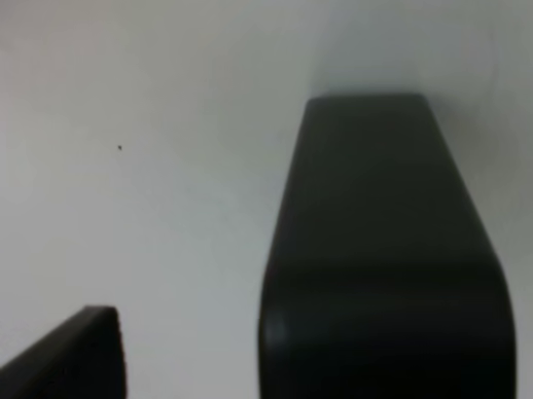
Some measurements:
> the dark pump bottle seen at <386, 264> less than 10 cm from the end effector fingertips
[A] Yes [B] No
[A] Yes
